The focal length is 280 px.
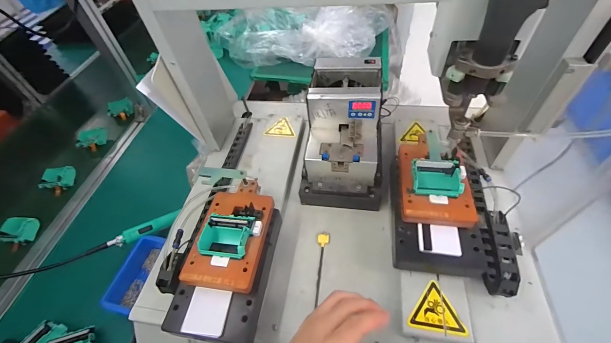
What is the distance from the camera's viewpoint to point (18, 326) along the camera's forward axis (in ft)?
1.880

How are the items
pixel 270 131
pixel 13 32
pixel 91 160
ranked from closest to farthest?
1. pixel 270 131
2. pixel 91 160
3. pixel 13 32

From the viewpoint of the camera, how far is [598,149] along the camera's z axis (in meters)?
0.444

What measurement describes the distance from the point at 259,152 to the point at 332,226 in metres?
0.241

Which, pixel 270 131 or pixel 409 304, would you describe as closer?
pixel 409 304

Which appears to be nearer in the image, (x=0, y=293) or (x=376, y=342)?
(x=376, y=342)

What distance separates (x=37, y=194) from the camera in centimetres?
76.7

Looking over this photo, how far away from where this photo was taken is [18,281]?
0.614 m

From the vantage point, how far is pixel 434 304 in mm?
406

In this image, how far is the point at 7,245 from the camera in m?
0.671

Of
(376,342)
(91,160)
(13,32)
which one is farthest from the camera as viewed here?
(13,32)

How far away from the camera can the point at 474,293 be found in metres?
0.430

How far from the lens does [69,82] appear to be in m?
1.205

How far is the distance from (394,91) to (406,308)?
913 mm

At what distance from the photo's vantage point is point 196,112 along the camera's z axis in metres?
0.592

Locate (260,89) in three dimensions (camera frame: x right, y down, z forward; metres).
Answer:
(-0.360, -0.653, 2.253)

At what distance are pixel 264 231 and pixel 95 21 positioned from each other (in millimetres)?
770

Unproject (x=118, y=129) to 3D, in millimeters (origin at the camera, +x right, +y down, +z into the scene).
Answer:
(-614, -137, 937)

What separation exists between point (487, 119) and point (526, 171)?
0.447 ft

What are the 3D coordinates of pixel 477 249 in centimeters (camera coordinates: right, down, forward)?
(24.3, 11.1, 40.0)

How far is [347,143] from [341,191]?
8.8 centimetres

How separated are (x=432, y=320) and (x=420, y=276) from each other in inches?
2.38

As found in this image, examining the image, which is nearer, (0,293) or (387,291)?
(387,291)
